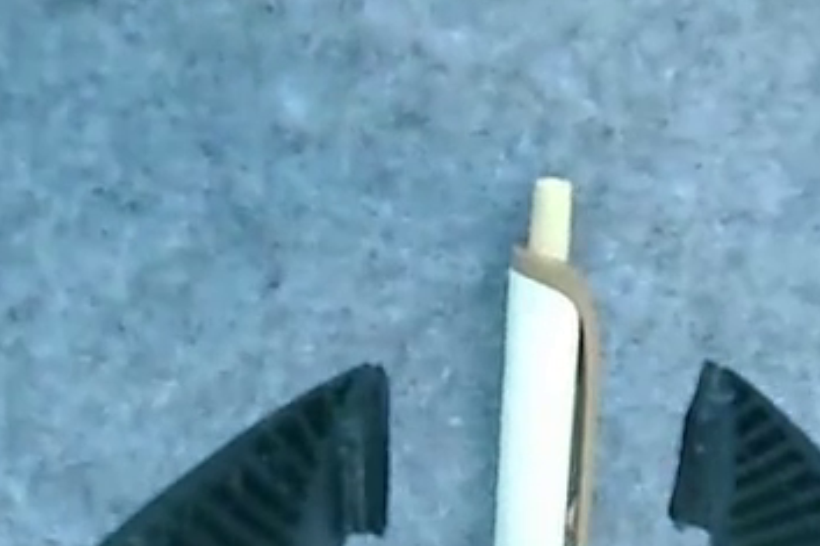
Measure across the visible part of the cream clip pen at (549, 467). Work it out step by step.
Physical size ≈ 1.4 cm
Endpoints: (497, 465), (590, 470)
Size in the image = √((590 - 497)² + (470 - 465)²) = 93 px
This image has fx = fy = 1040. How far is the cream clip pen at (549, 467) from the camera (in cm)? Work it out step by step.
Distance from the camera = focal length × physical size / size in the image = 1040 × 1.4 / 93 = 15.7 cm
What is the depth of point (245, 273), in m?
0.16
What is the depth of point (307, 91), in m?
0.15
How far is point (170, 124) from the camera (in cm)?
15.4
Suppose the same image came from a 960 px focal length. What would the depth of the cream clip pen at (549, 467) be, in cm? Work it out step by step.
Distance from the camera = focal length × physical size / size in the image = 960 × 1.4 / 93 = 14.5 cm
